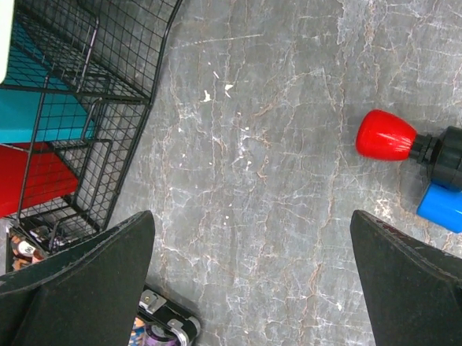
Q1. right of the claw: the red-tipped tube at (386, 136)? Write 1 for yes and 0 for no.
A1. 1

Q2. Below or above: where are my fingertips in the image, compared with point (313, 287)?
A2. above

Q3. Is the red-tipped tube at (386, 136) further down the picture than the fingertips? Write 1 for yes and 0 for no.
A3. 0

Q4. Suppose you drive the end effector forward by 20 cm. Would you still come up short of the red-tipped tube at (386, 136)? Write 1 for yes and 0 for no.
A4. 0

